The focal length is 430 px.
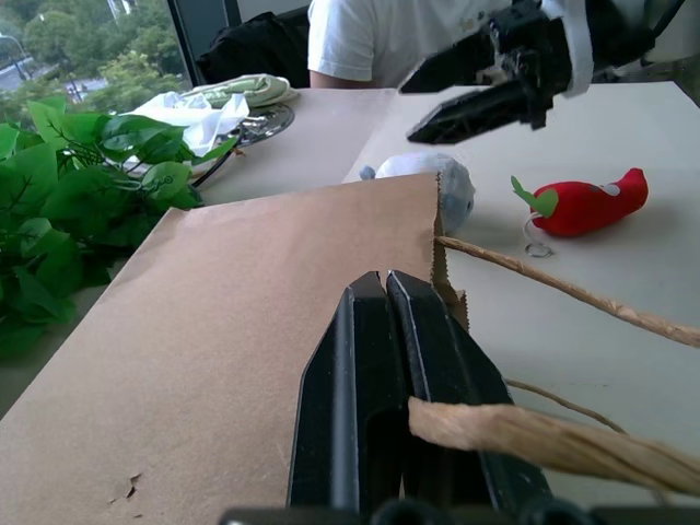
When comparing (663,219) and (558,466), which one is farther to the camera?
(663,219)

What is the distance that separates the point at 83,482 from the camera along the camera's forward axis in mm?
113

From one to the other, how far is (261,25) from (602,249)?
0.805m

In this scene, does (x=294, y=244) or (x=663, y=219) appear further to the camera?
(x=663, y=219)

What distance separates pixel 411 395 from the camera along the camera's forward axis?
0.064m

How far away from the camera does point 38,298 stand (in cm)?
29.8

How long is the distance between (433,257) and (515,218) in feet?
0.790

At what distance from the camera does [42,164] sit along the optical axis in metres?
0.318

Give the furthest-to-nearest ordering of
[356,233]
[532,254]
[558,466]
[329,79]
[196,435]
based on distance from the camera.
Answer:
[329,79], [532,254], [356,233], [196,435], [558,466]

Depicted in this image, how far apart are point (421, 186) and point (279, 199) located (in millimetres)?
65

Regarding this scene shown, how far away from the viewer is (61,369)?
152mm

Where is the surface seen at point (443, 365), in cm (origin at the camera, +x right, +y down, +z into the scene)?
(1.4, 1.5, 6.5)

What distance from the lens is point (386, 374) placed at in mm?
63

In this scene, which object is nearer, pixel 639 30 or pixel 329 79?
pixel 639 30

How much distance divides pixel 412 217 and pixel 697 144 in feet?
1.401

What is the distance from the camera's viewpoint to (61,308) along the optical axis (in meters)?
0.311

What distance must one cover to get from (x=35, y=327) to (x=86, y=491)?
0.820 feet

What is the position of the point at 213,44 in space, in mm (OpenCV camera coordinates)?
(-252, -416, 800)

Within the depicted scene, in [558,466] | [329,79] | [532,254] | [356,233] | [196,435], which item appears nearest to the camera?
[558,466]

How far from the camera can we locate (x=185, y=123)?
514 mm

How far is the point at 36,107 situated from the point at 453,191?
366mm

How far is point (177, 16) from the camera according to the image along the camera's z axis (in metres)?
0.960

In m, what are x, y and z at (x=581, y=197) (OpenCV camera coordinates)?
(0.166, -0.049, 0.305)
